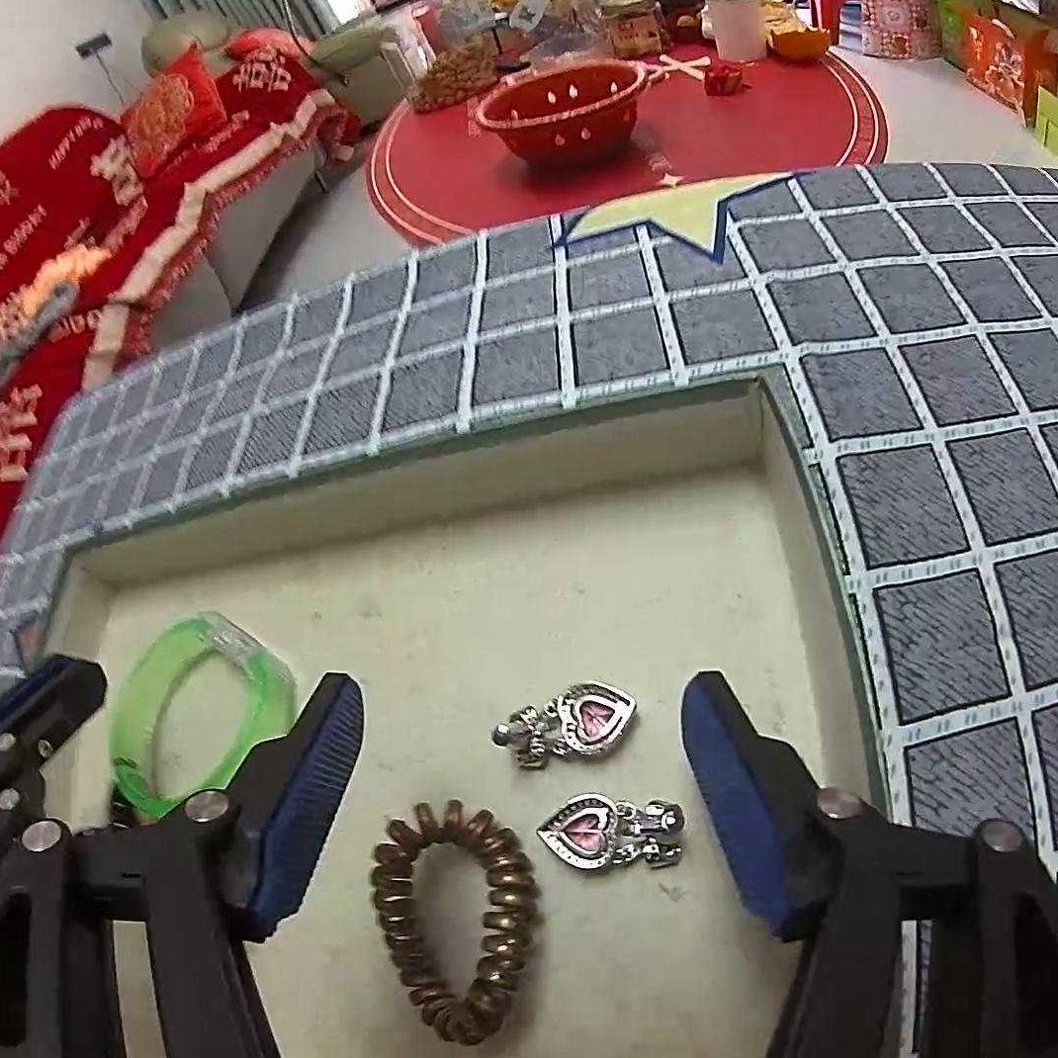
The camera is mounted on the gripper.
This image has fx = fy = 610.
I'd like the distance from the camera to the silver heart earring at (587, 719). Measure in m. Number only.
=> 0.145
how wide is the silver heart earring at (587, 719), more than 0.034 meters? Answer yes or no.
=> no
